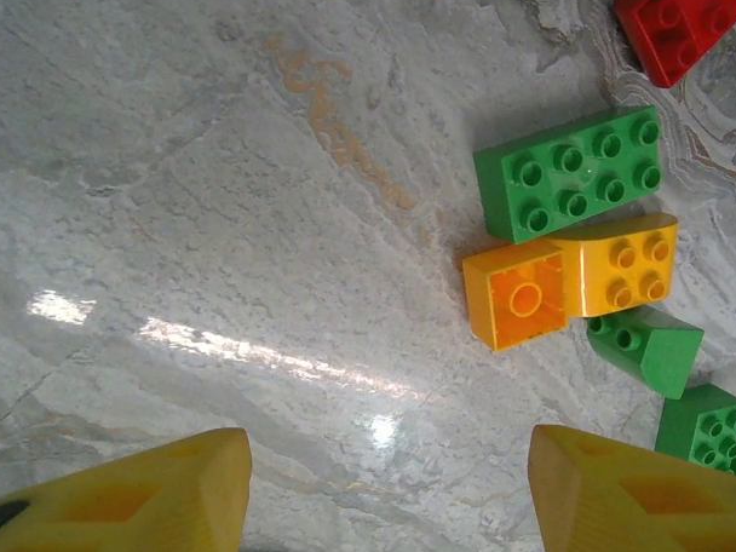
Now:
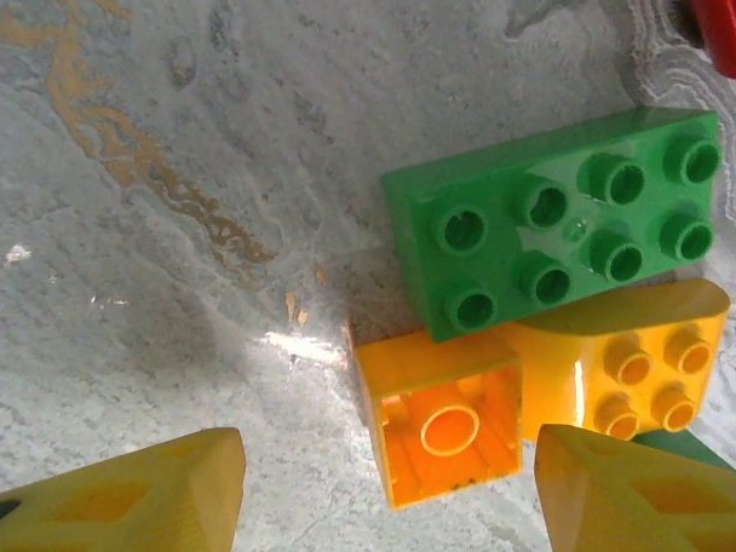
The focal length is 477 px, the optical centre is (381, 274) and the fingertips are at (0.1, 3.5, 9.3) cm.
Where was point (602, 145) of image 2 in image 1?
[596, 126]
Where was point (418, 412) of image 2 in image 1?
[508, 286]
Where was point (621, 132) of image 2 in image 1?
[604, 120]
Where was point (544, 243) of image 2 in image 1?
[571, 182]
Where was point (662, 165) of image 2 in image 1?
[629, 135]
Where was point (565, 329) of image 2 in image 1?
[585, 237]
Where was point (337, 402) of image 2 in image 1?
[447, 300]
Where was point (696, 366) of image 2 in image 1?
[662, 255]
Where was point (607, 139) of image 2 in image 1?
[597, 123]
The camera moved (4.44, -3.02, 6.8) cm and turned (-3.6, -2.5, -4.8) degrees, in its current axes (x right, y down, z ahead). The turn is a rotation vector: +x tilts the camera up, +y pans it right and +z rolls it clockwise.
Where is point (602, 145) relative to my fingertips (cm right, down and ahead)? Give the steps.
In image 1: (596, 126)
Lens distortion: small, but the point shifts too little to triangulate reliably
Depth by eye ≈ 8.7 cm
Right of the camera = (x - centre x) * depth / focal length = (602 - 381) * 8.7 / 477 = 4.0 cm
Down from the camera = (y - centre y) * depth / focal length = (145 - 274) * 8.7 / 477 = -2.4 cm
Offset = (right, down, depth) - fingertips = (4.0, -2.4, 8.7) - (0.1, 3.5, 9.3) = (3.9, -5.9, -0.6) cm
Between the fingers? no
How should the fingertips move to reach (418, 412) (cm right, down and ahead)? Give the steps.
In image 1: (508, 286)
Lens distortion: small
With the camera's turn undone = (508, 286) rotated by (3.6, 2.5, 4.8) degrees = (530, 268)
Parallax in y = 268 - 412 = -144 px
Pixels from centre = 268 - 274 = -6 px
Depth = (focal length * move down - pixels from centre * move ahead) / parallax = (477 * (-3.02) - (-6) * 6.8) / (-144) = (-1440.54 - (-40.8)) / (-144) = -1399.74 / (-144) = 9.7 cm
Right of the camera = (x - centre x) * depth / focal length = (418 - 381) * 9.7 / 477 = 0.8 cm
Down from the camera = (y - centre y) * depth / focal length = (412 - 274) * 9.7 / 477 = 2.8 cm
Offset = (right, down, depth) - fingertips = (0.8, 2.8, 9.7) - (0.1, 3.5, 9.3) = (0.7, -0.7, 0.4) cm
Between the fingers? maybe
